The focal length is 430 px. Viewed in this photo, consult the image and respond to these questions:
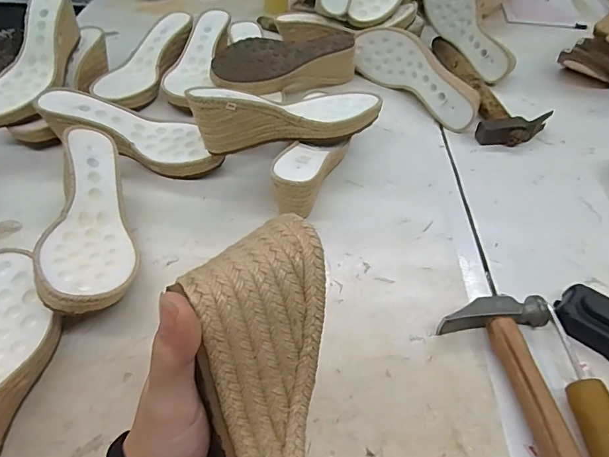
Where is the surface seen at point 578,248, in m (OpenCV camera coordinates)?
(0.282, 0.020, 0.461)

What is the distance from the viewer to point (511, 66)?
2.221 feet

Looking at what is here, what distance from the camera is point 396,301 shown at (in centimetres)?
40.5

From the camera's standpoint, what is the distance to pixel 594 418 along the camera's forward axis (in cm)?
31.8

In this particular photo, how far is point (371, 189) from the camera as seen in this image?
0.510 m

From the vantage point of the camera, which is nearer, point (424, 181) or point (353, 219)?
point (353, 219)

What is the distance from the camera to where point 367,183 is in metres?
0.519

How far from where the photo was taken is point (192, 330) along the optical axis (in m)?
0.166

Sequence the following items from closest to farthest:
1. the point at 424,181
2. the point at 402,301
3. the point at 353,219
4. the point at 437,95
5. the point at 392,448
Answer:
the point at 392,448, the point at 402,301, the point at 353,219, the point at 424,181, the point at 437,95

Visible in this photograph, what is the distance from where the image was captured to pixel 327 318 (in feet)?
1.240

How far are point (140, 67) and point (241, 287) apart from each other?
561mm

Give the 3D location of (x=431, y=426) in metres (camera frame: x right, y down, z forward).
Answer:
(0.093, 0.146, 0.325)

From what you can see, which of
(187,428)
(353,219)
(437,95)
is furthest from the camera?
(437,95)

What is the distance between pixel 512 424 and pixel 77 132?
475 mm

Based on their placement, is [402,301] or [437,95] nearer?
[402,301]

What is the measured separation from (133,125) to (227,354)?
415mm

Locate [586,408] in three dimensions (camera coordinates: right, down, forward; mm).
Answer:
(204, 130, 324)

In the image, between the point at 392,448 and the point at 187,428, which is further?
the point at 392,448

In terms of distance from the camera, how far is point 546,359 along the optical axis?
370 millimetres

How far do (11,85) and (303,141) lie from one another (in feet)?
1.255

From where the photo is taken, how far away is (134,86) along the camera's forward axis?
60.0 cm

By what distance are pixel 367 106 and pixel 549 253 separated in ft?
0.818

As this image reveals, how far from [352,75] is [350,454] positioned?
543 millimetres
